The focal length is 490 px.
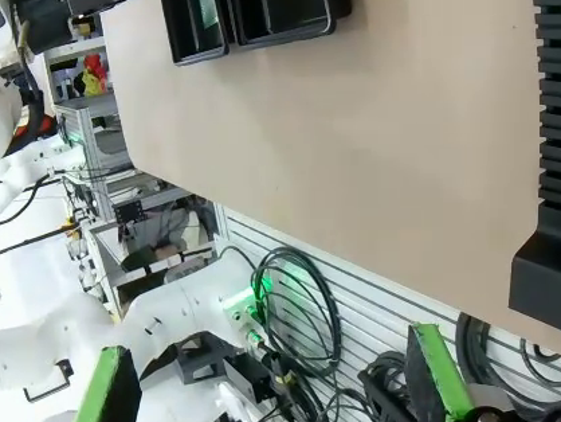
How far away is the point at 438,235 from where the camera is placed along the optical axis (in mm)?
325

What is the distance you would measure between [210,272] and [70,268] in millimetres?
1881

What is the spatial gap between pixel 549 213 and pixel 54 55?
233.8 cm

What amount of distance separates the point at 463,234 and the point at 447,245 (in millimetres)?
19

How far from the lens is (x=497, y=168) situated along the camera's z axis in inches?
10.49

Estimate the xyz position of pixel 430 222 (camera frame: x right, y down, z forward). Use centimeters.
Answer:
(10.5, 0.8, 32.8)

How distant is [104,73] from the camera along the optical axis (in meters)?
3.881

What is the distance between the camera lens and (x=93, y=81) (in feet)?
12.731

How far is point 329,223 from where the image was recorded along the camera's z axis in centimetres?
43.8

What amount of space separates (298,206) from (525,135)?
0.263 meters

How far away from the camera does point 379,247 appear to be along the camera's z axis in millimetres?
386

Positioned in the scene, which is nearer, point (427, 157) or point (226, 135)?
point (427, 157)

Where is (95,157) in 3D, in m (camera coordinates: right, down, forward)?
(-0.913, -0.264, 2.274)

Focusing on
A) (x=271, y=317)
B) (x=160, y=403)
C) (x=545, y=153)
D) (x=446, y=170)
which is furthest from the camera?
(x=160, y=403)

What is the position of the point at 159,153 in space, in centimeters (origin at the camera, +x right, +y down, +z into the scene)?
(-20.6, -9.7, 80.1)

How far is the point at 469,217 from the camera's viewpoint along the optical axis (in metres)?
0.296

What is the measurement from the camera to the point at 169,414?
331.8 cm

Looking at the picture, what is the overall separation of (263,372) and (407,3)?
91.2cm

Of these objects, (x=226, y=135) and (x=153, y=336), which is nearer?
(x=226, y=135)

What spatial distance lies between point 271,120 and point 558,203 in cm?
30.1

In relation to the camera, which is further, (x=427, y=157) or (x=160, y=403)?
(x=160, y=403)

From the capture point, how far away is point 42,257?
2.503m

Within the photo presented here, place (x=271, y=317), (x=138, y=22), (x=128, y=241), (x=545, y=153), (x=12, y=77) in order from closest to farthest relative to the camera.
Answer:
1. (x=545, y=153)
2. (x=12, y=77)
3. (x=138, y=22)
4. (x=271, y=317)
5. (x=128, y=241)
